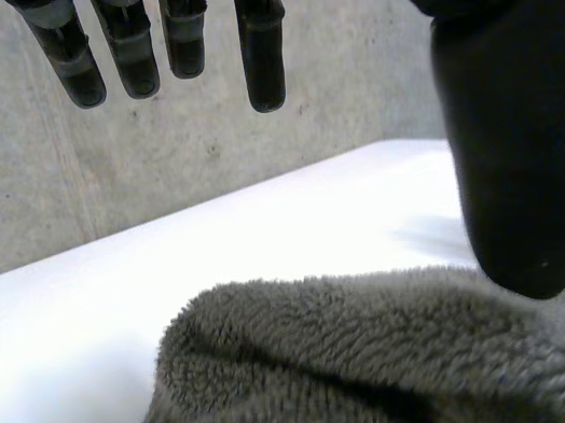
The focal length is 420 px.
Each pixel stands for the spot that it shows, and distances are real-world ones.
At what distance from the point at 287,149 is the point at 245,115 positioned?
109mm

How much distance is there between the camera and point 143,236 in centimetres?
55.1

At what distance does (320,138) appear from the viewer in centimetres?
81.8

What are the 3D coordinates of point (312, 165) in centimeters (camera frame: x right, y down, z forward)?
(5.6, -8.8, 80.8)

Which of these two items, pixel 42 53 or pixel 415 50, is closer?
pixel 42 53

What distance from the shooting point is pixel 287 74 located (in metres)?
0.739

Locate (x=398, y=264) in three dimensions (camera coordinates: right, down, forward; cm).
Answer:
(10.3, 4.7, 38.0)

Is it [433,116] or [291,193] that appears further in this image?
[433,116]

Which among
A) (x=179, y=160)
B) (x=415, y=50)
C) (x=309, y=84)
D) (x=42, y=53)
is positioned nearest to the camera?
(x=42, y=53)

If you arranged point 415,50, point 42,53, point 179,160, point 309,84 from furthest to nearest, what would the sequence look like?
point 415,50 → point 309,84 → point 179,160 → point 42,53

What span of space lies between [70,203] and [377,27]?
0.696m

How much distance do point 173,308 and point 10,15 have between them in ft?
1.263

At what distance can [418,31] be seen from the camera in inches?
38.52

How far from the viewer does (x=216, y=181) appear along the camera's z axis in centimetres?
67.3

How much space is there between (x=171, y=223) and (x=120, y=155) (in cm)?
11.6

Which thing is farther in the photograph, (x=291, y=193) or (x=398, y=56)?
(x=398, y=56)

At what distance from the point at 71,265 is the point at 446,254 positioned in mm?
408

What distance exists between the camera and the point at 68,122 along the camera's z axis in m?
0.517

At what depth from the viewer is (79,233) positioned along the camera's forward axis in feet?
1.784

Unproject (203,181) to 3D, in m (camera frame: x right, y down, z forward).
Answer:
(-0.124, -0.047, 0.658)

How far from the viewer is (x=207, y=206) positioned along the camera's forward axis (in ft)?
2.107

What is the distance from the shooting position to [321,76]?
0.796m

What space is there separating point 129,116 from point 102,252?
188mm
